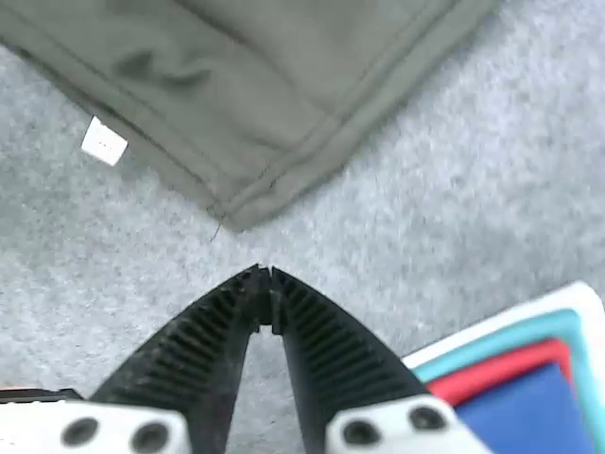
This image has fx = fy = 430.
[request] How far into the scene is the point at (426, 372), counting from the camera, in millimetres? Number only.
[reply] 236
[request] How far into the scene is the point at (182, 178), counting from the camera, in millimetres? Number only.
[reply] 204
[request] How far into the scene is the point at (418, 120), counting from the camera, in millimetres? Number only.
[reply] 193
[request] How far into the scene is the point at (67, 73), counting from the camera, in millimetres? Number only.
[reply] 184
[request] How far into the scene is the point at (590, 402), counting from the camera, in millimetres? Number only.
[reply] 239
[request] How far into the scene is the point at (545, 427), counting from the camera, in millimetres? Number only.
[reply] 215
